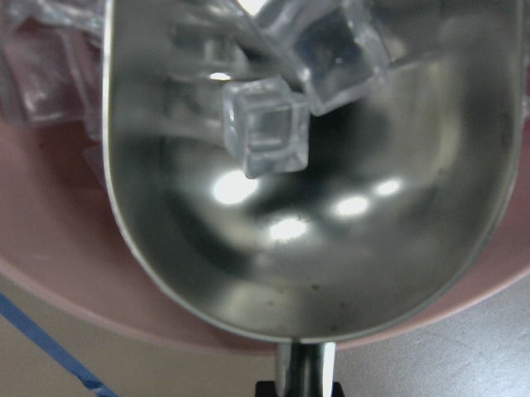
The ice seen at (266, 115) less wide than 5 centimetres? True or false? true
